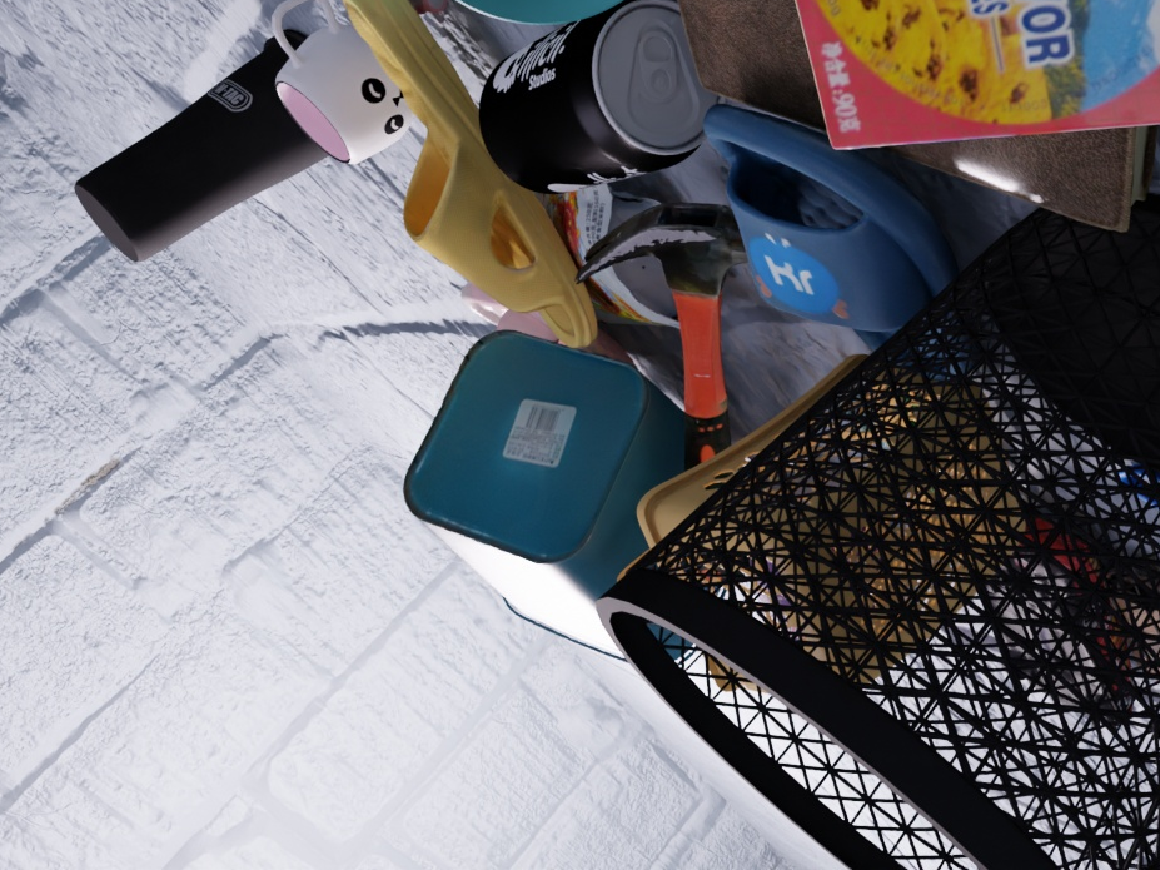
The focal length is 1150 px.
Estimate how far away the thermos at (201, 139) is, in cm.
91.3
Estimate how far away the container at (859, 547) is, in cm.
63.7
